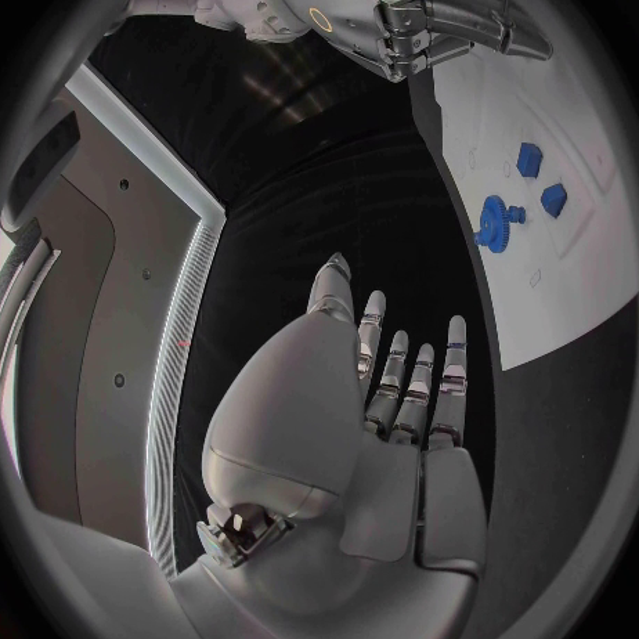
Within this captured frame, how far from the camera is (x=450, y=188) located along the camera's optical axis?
29.0 cm

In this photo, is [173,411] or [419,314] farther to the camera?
[173,411]

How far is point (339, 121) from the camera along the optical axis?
2.959 feet

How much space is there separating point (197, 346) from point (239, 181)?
3.715ft

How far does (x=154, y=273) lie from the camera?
3.319 ft

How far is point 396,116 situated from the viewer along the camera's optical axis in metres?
0.812

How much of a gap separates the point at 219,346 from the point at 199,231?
2.844 feet

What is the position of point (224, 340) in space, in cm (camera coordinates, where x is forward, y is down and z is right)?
(105.8, 10.6, -58.4)

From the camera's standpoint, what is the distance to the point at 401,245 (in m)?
0.689

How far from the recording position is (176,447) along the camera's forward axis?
1053 millimetres

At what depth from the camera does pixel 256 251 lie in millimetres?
1134

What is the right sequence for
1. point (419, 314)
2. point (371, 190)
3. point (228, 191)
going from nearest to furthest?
point (419, 314)
point (371, 190)
point (228, 191)

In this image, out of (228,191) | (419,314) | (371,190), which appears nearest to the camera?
(419,314)

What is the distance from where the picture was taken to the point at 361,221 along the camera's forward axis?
0.811 m

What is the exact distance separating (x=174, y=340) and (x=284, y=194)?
1176mm

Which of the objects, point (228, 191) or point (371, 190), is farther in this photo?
point (228, 191)

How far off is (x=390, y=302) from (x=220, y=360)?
3.199 ft

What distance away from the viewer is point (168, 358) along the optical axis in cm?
108.3

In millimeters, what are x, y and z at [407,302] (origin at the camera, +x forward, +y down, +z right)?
(625, -50, 316)

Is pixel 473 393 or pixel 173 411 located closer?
pixel 473 393

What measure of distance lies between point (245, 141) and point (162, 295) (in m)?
1.077

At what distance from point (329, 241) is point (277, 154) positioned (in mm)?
790

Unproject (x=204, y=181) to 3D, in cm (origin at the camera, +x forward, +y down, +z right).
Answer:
(130.4, -98.7, -103.5)
